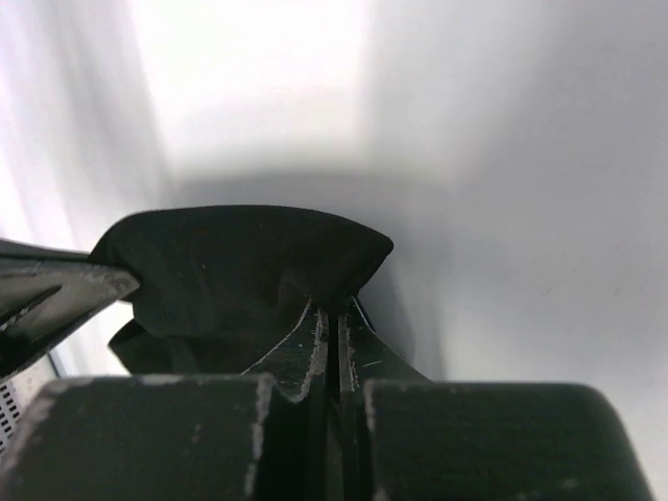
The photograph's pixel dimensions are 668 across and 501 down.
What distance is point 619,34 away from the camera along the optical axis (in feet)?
0.328

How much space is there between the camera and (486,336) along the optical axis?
0.151 metres

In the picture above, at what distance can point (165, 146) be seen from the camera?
0.231 meters

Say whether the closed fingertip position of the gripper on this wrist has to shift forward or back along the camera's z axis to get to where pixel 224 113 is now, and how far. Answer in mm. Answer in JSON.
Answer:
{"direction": "forward", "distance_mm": 44}

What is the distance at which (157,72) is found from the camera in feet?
0.698

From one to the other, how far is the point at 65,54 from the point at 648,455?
14.29 inches

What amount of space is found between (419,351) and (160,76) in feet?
0.622

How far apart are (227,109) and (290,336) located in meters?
0.133

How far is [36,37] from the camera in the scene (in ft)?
0.907

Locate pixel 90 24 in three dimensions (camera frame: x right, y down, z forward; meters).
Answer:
(-0.144, -0.132, 0.233)

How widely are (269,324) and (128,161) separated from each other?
0.155 metres

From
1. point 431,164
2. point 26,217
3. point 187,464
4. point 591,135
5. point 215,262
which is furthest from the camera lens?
point 26,217

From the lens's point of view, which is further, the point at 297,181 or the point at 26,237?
the point at 26,237

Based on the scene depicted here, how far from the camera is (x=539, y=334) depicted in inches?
5.46

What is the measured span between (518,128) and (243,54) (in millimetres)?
118

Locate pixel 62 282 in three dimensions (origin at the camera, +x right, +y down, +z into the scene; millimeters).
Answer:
(-142, 15, 207)

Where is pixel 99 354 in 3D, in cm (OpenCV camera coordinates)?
(-25.6, 10.8, 43.3)

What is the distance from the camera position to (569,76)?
10.9 cm

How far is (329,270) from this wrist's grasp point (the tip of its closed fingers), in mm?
11

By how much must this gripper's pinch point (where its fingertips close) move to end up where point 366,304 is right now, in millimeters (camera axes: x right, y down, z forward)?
(14, 6, 32)

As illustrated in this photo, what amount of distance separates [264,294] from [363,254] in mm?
56

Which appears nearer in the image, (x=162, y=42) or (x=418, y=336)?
(x=418, y=336)

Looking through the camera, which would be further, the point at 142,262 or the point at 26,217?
the point at 26,217

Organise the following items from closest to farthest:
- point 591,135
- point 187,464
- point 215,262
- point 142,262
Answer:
point 187,464 → point 591,135 → point 215,262 → point 142,262

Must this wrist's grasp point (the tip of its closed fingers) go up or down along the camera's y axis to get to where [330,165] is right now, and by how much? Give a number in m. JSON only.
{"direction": "up", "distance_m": 0.053}

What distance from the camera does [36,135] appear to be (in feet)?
1.094

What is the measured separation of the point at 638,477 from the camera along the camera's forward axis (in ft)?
0.097
